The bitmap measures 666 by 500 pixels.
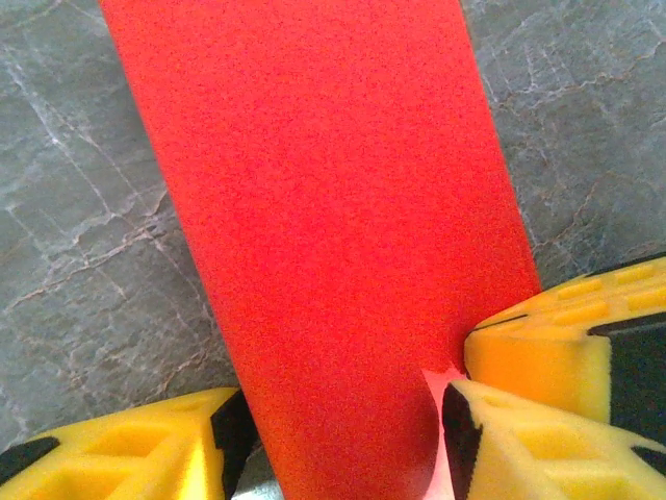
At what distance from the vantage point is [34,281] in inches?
3.23

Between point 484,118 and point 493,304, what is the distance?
0.050 metres

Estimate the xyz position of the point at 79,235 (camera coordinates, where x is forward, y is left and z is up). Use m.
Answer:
(0.084, 0.051, 0.003)

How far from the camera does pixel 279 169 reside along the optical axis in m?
0.089

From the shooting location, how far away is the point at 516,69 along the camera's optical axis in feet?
0.371

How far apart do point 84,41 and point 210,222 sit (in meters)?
0.045

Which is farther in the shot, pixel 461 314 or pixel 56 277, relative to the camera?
pixel 461 314

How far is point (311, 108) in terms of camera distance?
0.092m

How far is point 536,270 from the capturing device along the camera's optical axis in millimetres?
116

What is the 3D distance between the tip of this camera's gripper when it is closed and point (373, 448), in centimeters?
1.5

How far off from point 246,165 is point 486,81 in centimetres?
7.0

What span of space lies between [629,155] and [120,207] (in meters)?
0.144

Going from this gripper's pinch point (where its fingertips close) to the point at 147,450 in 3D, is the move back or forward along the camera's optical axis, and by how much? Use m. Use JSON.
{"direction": "back", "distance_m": 0.025}

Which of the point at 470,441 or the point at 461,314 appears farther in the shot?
the point at 461,314

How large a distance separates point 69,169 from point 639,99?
15.9cm

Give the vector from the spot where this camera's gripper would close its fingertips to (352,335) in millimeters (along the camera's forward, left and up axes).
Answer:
(0, -4, 15)

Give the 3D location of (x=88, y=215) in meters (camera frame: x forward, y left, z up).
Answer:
(0.084, 0.050, 0.007)

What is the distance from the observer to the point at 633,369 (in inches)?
2.72

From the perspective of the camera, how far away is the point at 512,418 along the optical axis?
7.1 centimetres

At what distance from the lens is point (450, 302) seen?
10.4cm

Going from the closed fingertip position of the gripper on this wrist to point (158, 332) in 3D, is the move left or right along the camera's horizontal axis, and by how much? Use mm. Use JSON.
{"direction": "left", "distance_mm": 38}

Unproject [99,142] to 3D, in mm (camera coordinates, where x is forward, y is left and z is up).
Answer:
(85, 48, 23)

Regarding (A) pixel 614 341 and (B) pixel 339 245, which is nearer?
(A) pixel 614 341

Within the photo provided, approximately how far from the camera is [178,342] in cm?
9.0
